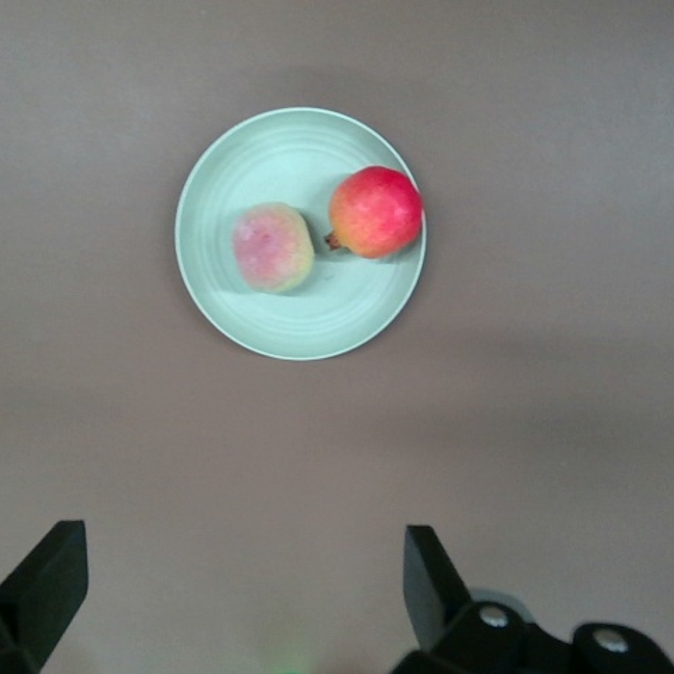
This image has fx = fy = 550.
open gripper how much for the apple (cm)? Number only. -> 7.7
Find the distance between the apple and the camera. (in cm) Number only. -> 44.1
